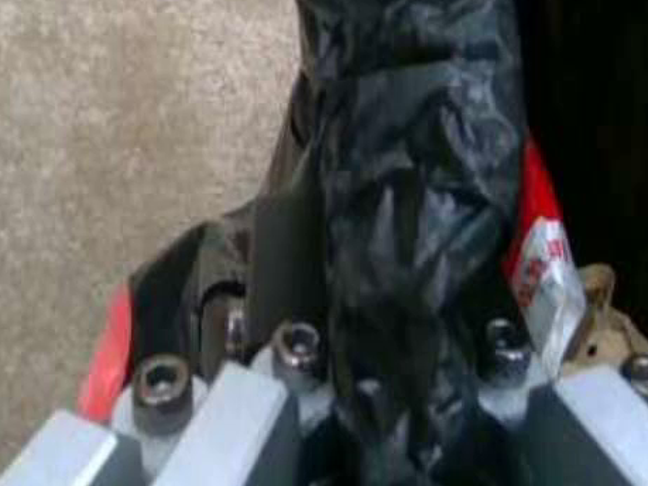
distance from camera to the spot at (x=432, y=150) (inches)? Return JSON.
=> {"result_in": 4.0}
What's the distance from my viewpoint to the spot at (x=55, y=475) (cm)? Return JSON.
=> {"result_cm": 7.8}
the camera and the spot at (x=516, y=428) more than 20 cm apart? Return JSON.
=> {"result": false}
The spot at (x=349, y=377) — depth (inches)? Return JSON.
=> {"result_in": 3.9}
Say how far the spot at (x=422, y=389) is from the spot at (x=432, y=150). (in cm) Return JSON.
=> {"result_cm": 2.6}
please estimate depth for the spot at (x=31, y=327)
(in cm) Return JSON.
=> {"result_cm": 34.5}
